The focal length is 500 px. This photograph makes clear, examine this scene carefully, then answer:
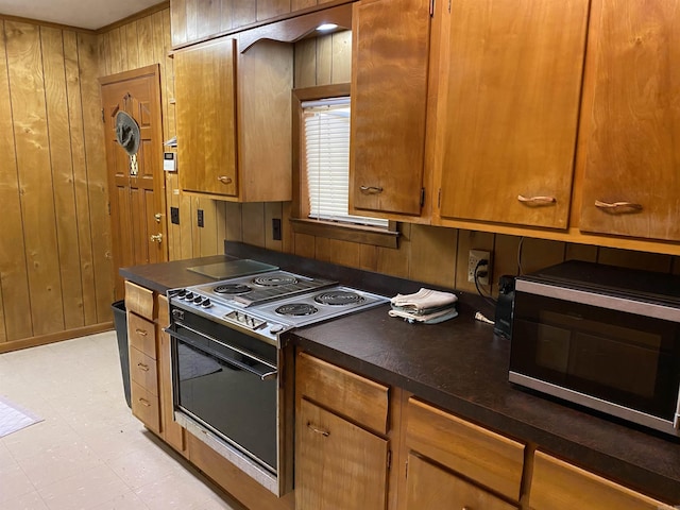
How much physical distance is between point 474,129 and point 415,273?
73 cm

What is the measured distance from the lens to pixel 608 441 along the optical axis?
1.05 metres

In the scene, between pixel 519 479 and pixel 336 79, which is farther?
pixel 336 79

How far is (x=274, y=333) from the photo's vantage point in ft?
5.55

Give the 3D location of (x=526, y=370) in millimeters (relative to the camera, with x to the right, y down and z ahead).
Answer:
(471, 291, 1266)

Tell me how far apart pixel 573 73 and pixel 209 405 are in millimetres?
1783

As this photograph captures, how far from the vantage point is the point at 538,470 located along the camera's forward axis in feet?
3.72

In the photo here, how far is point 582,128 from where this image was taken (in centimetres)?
127

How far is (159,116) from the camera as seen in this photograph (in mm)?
3441

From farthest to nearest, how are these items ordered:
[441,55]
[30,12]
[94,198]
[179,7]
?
[94,198] → [30,12] → [179,7] → [441,55]

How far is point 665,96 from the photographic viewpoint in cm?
112

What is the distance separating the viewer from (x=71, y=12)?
3463 mm

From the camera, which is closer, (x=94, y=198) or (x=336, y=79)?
(x=336, y=79)

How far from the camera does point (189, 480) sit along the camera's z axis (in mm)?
2396

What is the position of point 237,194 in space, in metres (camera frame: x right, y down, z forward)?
(-0.49, -0.28, 2.38)

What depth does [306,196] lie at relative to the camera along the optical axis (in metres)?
2.53

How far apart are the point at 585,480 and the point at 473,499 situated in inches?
12.7

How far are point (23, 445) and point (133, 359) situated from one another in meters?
0.71

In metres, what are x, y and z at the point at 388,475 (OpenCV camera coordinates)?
(0.14, 0.66, 1.50)

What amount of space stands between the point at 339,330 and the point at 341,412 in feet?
0.88

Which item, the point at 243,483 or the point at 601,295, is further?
the point at 243,483

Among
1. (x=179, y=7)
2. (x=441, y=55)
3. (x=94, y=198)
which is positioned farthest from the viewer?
(x=94, y=198)

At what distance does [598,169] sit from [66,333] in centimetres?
420
